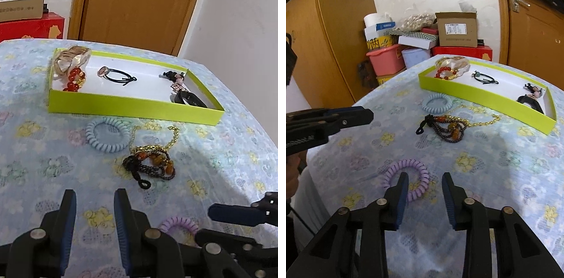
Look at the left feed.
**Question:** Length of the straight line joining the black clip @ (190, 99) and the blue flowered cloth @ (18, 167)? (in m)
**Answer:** About 0.302 metres, straight-line.

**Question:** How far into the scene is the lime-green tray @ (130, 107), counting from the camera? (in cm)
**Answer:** I'd say 26.5 centimetres.

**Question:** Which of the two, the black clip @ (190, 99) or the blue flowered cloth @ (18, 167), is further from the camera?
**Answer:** My answer is the black clip.

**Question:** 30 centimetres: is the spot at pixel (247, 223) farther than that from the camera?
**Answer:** nope

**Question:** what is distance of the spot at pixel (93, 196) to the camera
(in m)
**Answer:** Its depth is about 0.175 metres.

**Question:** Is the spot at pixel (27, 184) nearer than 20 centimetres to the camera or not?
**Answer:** yep

